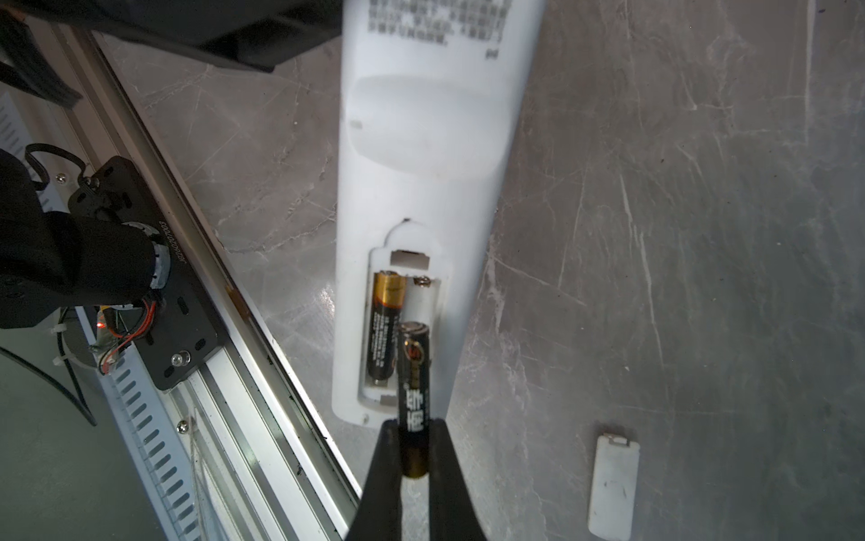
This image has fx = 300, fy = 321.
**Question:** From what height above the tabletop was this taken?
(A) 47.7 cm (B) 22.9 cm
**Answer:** B

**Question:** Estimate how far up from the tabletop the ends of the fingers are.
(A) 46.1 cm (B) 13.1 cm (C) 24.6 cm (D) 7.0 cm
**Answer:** B

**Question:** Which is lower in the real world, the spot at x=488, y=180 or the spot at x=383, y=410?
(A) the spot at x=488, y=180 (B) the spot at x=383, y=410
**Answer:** B

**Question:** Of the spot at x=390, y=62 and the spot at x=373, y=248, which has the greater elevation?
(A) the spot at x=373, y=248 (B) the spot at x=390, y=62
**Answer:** B

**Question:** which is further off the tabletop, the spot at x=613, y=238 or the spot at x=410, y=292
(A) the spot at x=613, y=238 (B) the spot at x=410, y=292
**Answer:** B

